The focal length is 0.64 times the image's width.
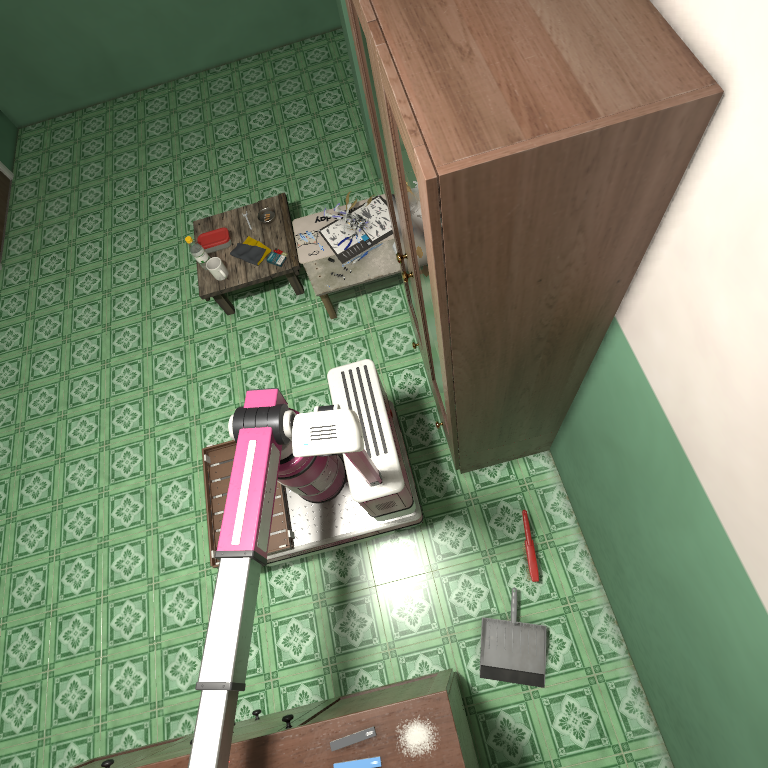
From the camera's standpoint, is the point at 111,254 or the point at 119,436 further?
the point at 111,254

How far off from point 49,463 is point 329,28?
11.594ft

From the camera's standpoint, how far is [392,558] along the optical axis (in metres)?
2.20

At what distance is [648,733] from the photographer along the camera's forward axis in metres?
1.82

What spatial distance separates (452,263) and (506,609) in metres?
1.65

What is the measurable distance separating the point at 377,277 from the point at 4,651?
242.5 cm

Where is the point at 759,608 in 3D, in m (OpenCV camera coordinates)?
(0.723, 0.432, 0.973)

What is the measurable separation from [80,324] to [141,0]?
222.9cm

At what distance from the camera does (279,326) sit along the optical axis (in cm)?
278.2

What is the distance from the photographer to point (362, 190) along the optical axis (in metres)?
3.09

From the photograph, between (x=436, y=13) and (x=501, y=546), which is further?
(x=501, y=546)

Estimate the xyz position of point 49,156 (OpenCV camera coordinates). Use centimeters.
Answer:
(-245.5, -166.9, 371.0)

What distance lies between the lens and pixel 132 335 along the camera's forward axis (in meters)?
2.92

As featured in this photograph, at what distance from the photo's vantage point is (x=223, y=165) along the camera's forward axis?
3379 mm

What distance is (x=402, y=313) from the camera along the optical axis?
8.833 ft

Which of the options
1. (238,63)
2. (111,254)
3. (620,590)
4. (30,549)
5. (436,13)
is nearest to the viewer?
(436,13)

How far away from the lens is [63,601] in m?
2.35

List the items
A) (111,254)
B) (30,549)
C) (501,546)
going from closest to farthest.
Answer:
(501,546) → (30,549) → (111,254)

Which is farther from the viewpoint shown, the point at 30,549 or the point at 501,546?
the point at 30,549

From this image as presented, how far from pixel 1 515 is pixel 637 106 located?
10.330ft

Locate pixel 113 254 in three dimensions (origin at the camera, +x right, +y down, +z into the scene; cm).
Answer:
(-171.3, -82.0, 320.2)

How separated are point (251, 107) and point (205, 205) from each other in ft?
2.94

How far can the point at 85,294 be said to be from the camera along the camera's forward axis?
122.09 inches
